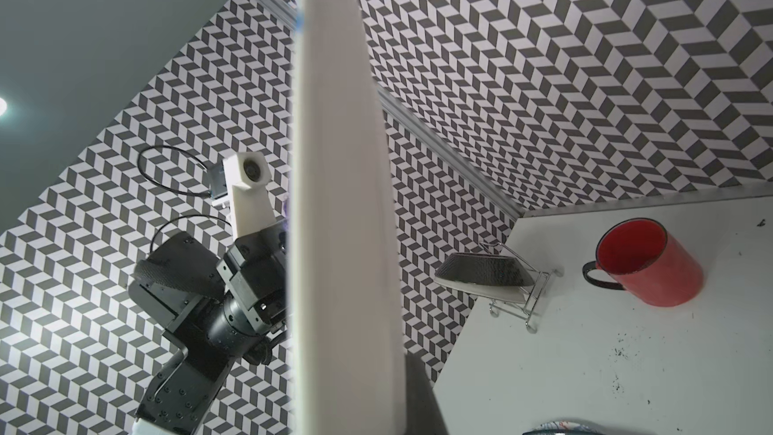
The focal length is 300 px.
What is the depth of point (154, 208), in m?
0.639
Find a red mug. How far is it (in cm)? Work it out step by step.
Position in the image: (673, 284)
Opposite edges: (636, 295), (660, 224)
Size in the image = √((660 − 636)² + (295 − 224)²) = 75 px
True size ≈ 9.2 cm
Depth = focal length × true size ÷ size in the image = 300 × 9.2 ÷ 75 = 36.8 cm
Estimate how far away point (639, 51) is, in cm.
35.8
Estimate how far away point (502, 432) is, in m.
0.484
